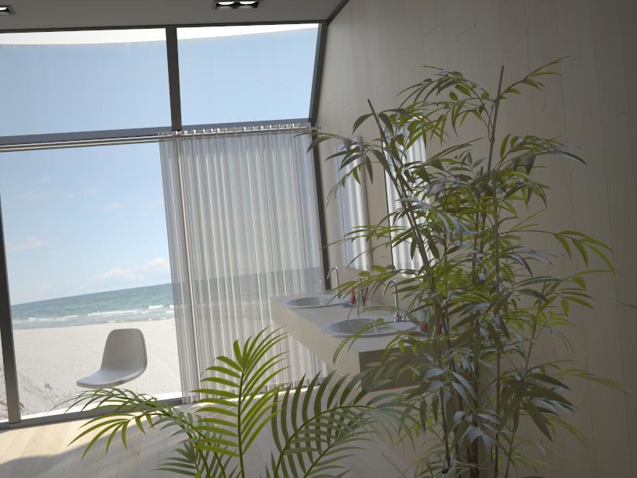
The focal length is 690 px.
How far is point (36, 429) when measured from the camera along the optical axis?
5009 millimetres

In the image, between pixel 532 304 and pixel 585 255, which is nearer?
pixel 585 255

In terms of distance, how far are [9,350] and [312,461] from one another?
399cm

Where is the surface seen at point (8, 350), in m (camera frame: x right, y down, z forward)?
(-2.30, 0.83, 5.07)

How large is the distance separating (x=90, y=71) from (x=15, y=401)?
1131 centimetres

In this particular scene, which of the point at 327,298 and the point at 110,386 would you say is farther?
the point at 327,298

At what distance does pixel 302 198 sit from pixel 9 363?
8.28 feet

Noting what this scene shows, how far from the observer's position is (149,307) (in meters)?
15.3

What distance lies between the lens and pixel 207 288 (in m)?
5.25

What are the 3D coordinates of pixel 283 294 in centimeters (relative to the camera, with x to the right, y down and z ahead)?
(-27, 43, 540)

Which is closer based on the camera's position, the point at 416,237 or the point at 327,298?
the point at 416,237

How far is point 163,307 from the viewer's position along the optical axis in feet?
50.3

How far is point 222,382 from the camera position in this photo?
5.09ft

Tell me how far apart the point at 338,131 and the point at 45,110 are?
11624 millimetres

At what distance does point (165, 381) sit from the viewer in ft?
50.5

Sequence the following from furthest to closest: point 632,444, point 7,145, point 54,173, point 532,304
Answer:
point 54,173 → point 7,145 → point 532,304 → point 632,444

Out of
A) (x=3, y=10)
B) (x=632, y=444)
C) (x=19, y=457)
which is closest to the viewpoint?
(x=632, y=444)

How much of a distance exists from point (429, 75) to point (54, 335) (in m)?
13.4

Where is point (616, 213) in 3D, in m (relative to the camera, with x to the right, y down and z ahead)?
(0.88, -0.08, 2.05)

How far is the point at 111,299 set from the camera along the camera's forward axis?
49.6ft

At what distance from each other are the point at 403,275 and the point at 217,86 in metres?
12.3

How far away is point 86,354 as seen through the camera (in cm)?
1496

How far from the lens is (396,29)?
11.9ft
